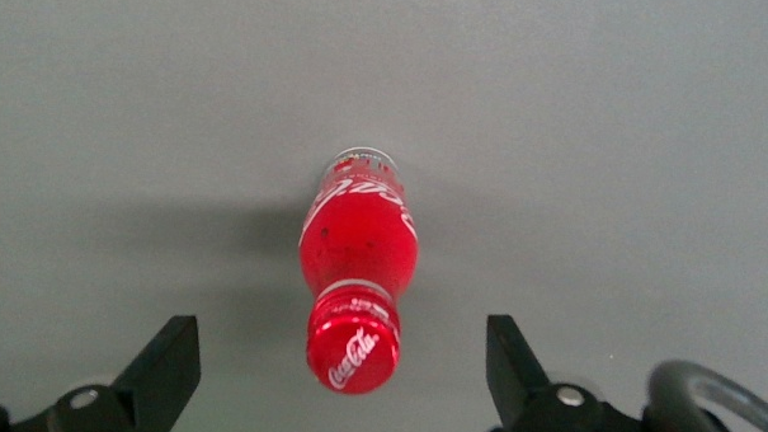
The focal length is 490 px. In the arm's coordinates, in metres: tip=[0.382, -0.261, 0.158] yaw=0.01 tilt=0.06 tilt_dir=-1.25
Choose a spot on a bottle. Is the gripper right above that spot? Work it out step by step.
Bottle: at (359, 239)
Where the gripper would land: (337, 325)
Error right in the picture ≈ 0.007 m
Error up in the picture ≈ 0.021 m
Picture right, in the arm's axes = (cos(yaw), sin(yaw)) = (cos(0.01), sin(0.01)) = (1.000, 0.010)
Picture up, in the arm's axes = (-sin(yaw), cos(yaw)) = (-0.010, 1.000)
Move = error right × picture right + error up × picture up = 0.007 × (1.000, 0.010) + 0.021 × (-0.010, 1.000) = (0.007, 0.021) m
Goal = tip + move = (0.382, -0.261) + (0.007, 0.021) = (0.389, -0.240) m
Distance to move = √(0.007² + 0.021²) = 0.022 m
Lined up (within 0.02 m)? 0.022 ≥ 0.02, so no
